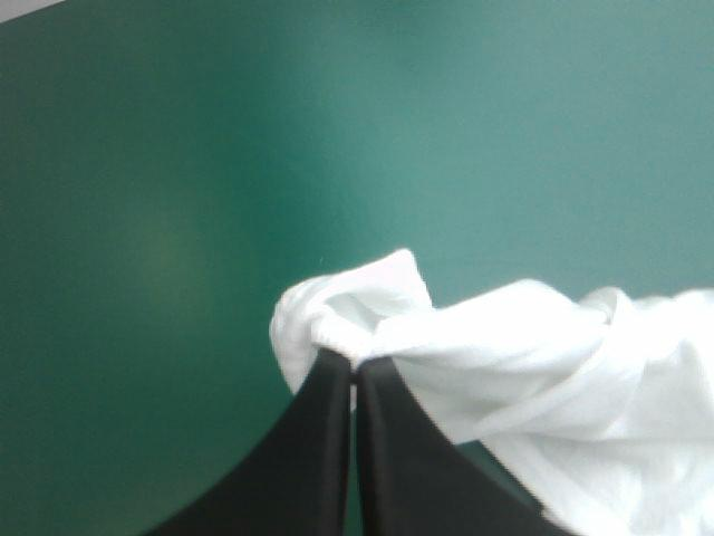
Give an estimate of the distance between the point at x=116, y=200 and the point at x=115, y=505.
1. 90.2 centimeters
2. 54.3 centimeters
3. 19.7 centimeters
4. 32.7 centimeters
3
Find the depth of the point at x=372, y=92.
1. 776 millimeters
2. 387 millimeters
2
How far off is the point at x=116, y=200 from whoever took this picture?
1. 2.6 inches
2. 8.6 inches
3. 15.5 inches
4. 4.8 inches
3
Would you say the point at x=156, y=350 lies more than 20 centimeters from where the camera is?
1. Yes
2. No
1
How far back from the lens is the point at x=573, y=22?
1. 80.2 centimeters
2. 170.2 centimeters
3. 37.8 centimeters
3
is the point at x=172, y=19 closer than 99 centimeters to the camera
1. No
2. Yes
2
